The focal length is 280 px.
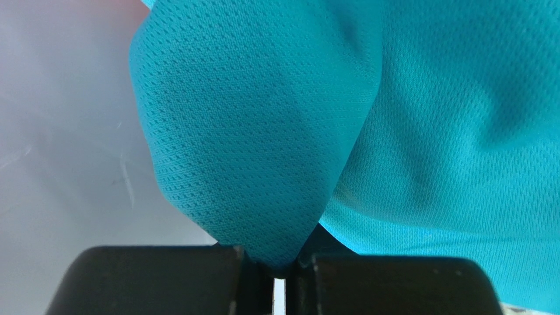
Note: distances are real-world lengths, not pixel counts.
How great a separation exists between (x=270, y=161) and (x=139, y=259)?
0.052m

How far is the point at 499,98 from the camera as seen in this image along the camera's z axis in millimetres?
92

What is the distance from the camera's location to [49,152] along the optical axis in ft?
0.354

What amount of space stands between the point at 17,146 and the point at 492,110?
16.6 cm

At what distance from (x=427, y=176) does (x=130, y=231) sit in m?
0.135

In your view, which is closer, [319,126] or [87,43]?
[319,126]

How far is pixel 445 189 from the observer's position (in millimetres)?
112

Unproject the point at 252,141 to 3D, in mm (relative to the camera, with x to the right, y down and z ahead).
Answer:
(-9, -5, 81)

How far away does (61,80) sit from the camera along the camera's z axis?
0.347 ft

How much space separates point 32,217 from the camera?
0.356 feet

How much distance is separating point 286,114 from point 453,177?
0.072 meters

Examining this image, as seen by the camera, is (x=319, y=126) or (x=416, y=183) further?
(x=416, y=183)

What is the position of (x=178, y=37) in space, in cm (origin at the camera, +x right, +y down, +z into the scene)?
(-2.9, -3.4, 7.7)

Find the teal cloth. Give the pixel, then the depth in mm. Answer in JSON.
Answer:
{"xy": [250, 151], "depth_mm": 81}

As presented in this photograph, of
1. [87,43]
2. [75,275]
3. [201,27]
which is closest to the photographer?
[75,275]

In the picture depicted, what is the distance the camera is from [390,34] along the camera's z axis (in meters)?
0.092

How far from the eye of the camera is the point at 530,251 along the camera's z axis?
0.408 ft

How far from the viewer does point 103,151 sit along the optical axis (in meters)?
0.121
